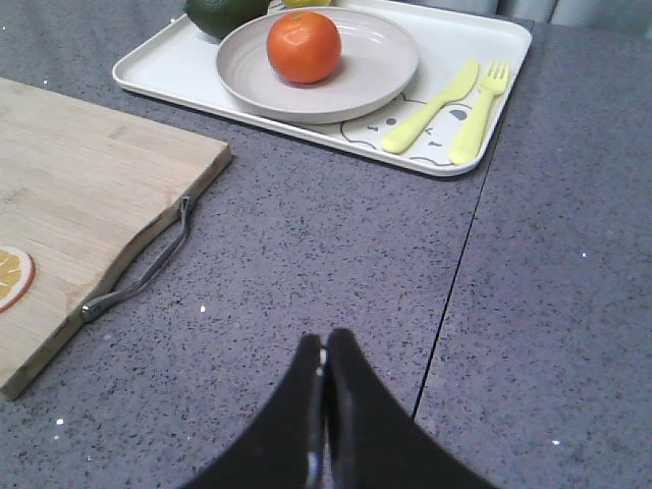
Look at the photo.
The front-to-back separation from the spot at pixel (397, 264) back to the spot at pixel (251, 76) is 0.165 m.
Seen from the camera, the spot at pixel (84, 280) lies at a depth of 0.330 m.
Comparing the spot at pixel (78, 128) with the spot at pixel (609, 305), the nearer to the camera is the spot at pixel (609, 305).
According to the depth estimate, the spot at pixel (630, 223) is 0.370 m from the camera.
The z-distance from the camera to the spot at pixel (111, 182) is 0.394 m.
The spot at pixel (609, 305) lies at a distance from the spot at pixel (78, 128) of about 0.437 m.
